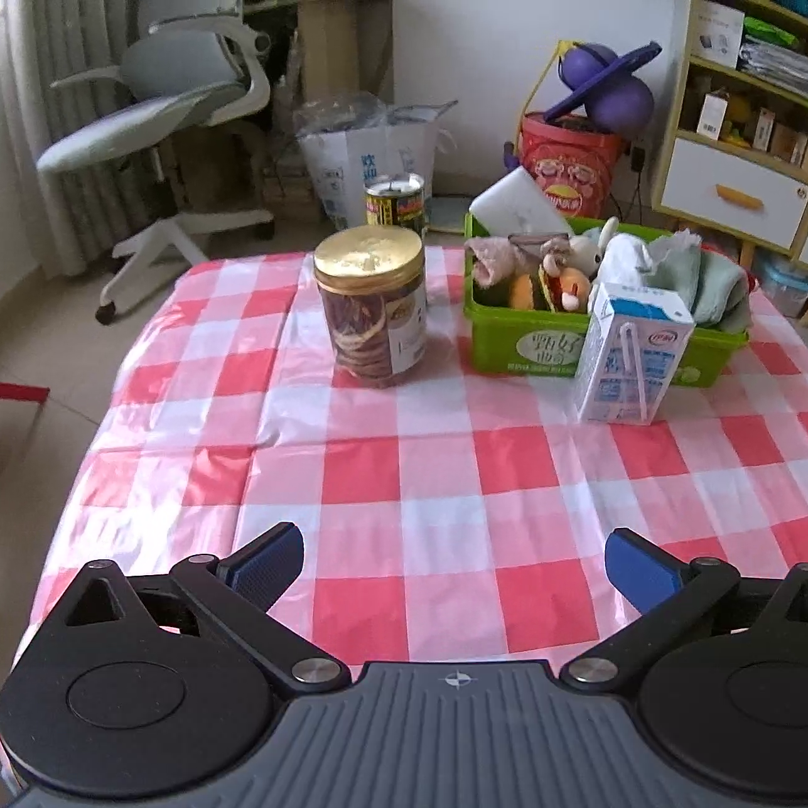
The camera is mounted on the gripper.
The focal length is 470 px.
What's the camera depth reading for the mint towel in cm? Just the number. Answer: 33.3
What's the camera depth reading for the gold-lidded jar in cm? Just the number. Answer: 32.6
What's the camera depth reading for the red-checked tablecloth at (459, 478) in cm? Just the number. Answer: 32.2
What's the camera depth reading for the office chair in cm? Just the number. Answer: 66.3
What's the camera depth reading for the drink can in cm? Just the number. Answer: 35.6
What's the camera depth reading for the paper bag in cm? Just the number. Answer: 98.6
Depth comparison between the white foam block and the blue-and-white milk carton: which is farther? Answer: white foam block
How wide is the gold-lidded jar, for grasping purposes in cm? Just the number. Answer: 7.7
